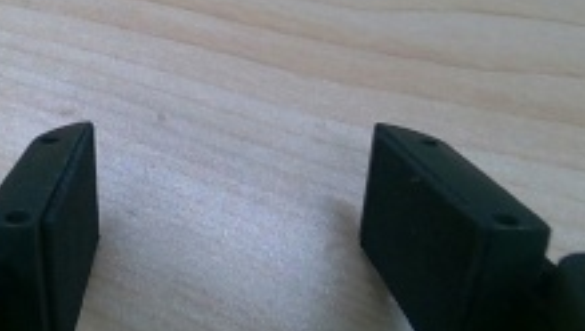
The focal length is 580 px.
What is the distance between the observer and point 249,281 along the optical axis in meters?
0.105

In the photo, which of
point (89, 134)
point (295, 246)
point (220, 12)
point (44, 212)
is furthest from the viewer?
point (220, 12)

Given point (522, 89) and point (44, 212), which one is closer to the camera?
point (44, 212)

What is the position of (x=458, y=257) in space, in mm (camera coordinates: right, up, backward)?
(20, -11, -76)

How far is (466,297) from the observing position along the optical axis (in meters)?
0.075

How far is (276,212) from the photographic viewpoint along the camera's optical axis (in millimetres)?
113

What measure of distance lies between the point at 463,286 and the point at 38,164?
5.8 centimetres

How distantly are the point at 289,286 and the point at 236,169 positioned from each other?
0.025 m

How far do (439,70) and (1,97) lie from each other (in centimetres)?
9.5

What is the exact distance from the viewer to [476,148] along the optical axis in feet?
0.416

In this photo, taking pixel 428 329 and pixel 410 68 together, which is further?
pixel 410 68

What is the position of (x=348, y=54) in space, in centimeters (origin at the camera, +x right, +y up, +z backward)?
(1.2, 2.5, -13.3)

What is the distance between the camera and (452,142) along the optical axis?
0.415 ft

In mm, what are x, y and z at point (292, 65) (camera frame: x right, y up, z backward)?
(0, 22, -129)

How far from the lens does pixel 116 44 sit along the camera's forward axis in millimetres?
124

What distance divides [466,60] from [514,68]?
11 mm

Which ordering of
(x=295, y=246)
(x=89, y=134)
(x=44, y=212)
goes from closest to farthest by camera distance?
(x=44, y=212), (x=89, y=134), (x=295, y=246)

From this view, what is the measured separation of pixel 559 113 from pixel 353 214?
5.2cm

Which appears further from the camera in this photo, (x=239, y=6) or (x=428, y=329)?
(x=239, y=6)

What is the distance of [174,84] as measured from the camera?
0.122m

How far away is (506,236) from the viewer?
7.2 centimetres

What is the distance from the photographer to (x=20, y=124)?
0.366ft

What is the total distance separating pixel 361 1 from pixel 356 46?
14 mm
